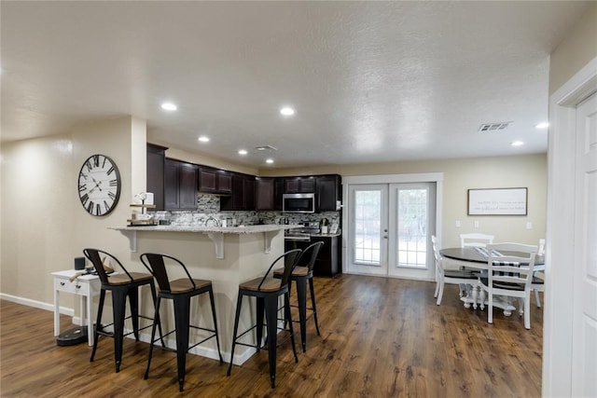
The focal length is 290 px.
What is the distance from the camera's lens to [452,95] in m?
2.62

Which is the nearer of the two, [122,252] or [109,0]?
[109,0]

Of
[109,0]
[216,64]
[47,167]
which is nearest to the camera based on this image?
[109,0]

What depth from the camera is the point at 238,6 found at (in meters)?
1.49

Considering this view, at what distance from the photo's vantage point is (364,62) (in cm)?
205

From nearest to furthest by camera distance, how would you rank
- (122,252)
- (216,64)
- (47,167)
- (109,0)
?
(109,0)
(216,64)
(122,252)
(47,167)

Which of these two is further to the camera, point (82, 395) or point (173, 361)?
point (173, 361)

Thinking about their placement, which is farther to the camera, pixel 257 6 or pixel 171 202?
pixel 171 202

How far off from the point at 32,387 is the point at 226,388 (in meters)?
1.54

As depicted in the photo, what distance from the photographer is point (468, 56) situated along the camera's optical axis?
1959 mm

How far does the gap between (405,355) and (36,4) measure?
3739 millimetres

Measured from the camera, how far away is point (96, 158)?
3414 millimetres

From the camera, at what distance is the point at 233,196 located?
6.12m

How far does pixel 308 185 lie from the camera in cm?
667

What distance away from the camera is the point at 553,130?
1.84m

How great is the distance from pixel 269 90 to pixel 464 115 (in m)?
2.10

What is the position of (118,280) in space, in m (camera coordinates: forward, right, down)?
(2.71, -1.65, 0.75)

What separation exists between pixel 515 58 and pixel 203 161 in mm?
4909

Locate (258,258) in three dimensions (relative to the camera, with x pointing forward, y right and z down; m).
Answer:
(3.00, -0.40, 0.61)

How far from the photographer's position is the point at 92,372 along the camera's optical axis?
8.36ft

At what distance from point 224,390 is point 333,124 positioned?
287cm

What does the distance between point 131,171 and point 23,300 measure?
3.20 m

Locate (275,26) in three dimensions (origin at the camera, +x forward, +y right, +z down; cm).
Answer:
(165, -13, -97)
